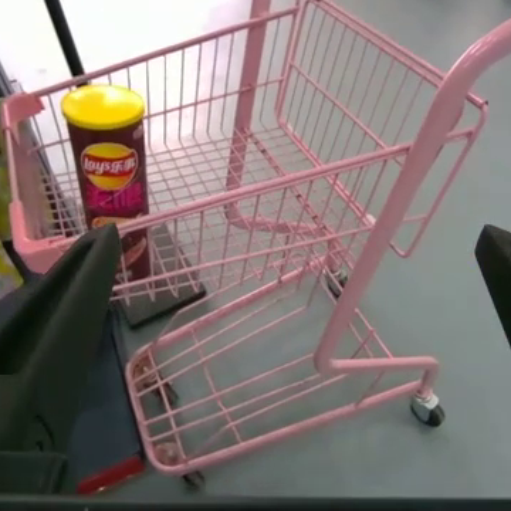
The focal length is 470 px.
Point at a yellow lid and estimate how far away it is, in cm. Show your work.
Pixel: (100, 107)
Edge pixels: (61, 107), (144, 107)
Span in the image = 144 - 61 = 83 px
Physical span: about 6.9 cm
Distance from the camera = focal length * physical span / span in the image = 470 * 6.9 / 83 = 39.1 cm
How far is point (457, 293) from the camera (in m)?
1.269
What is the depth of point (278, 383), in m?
1.089
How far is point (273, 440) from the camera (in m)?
0.910
